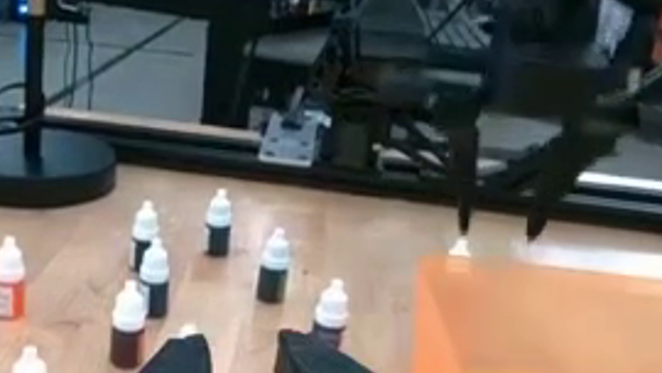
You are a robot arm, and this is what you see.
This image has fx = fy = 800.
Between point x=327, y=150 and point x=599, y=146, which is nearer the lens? point x=599, y=146
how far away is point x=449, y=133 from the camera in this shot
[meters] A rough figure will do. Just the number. 0.52
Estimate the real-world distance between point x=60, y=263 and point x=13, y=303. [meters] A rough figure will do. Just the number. 0.08
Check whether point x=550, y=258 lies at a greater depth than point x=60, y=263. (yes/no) Yes
